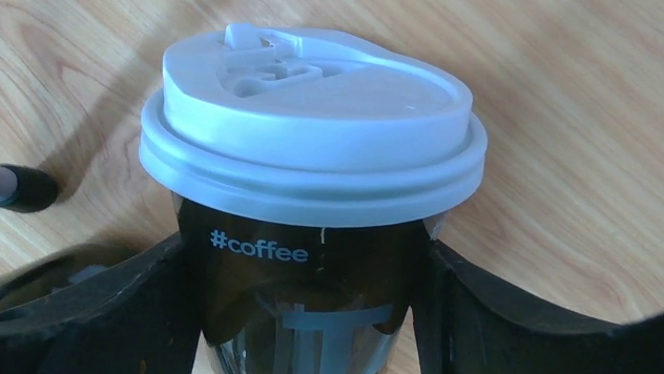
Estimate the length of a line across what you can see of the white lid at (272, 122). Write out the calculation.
Real size ≈ 8.9 cm
Edge pixels: (143, 110), (486, 144)
Size in pixels = √((486 - 143)² + (144 - 110)²) = 345 px
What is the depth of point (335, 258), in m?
0.103
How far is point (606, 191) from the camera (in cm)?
15.7
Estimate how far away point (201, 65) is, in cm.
11.7
